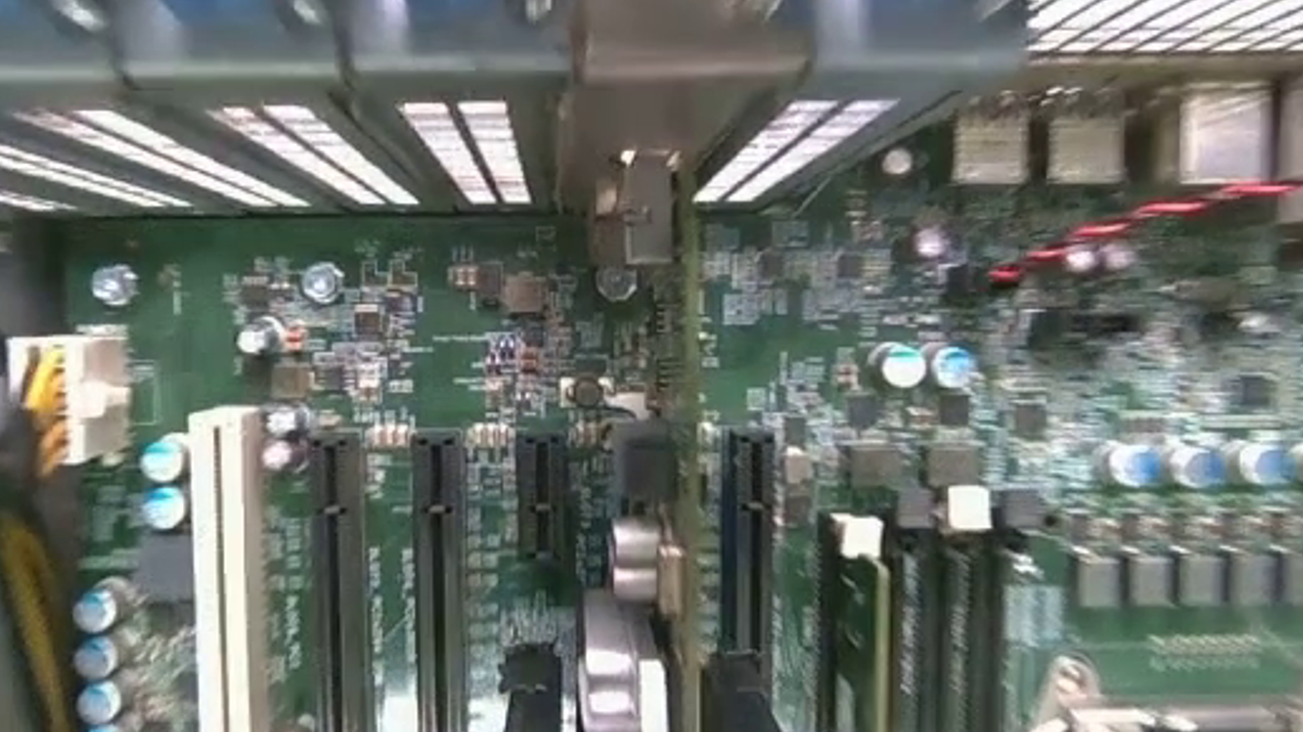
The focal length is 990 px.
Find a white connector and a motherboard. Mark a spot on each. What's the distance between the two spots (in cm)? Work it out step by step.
White connector: pixel (91, 358), depth ≈ 18.2 cm
Motherboard: pixel (1009, 459), depth ≈ 20.1 cm
Offset across the image ≈ 17.9 cm
Depth offset = 20.1 - 18.2 = 1.9 cm
Straight-line distance = √(offset across the image² + depth offset²) = √(17.9² + 1.9²) = 18.0 cm
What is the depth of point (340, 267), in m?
0.199
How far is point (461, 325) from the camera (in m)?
0.199
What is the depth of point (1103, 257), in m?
0.188
